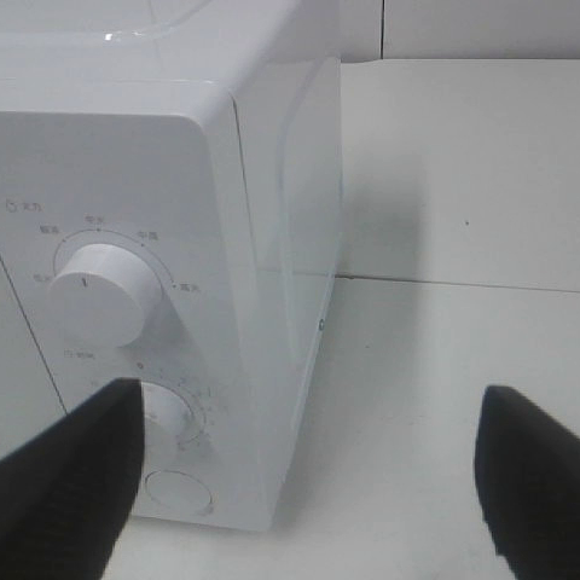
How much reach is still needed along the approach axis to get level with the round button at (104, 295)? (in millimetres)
102 millimeters
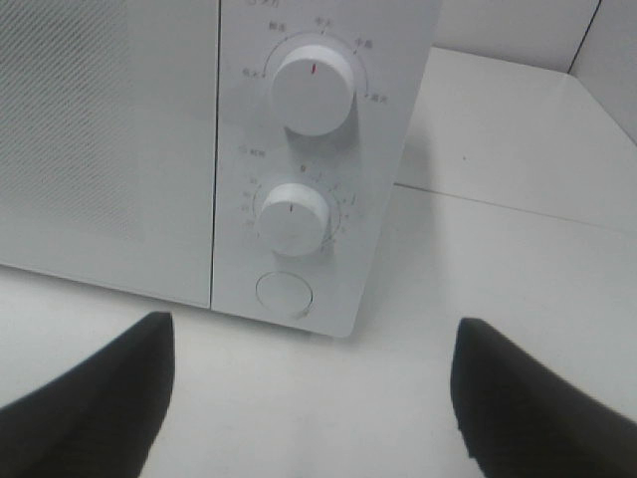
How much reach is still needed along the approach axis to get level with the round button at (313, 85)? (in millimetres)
121 millimeters
